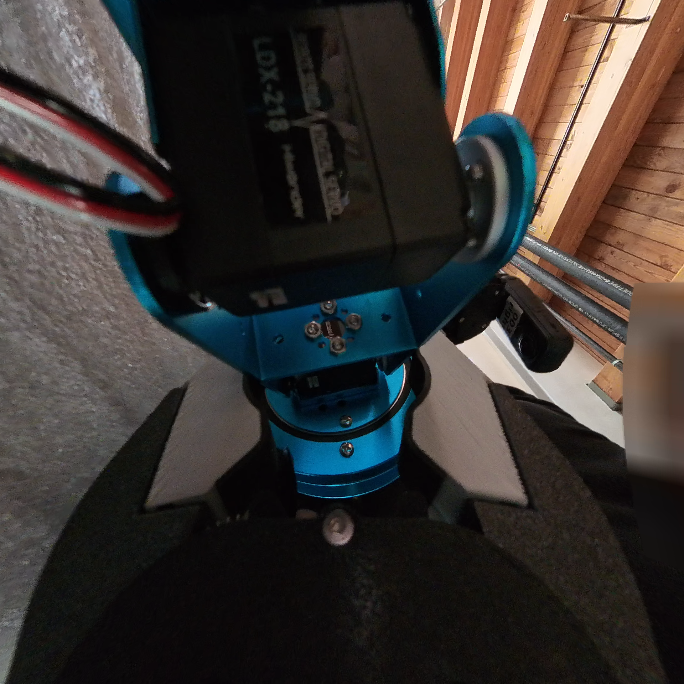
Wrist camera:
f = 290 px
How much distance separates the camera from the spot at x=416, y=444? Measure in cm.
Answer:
It's about 7.1 cm away.
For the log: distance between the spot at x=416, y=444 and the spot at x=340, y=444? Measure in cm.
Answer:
~5.3 cm
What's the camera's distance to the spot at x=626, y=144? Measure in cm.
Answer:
Somewhere near 209.2 cm.
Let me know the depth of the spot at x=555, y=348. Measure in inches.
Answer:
Its depth is about 9.6 in.
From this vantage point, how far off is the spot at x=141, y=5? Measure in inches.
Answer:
I'd estimate 1.8 in.
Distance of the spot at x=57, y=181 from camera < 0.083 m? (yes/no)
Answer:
Yes.
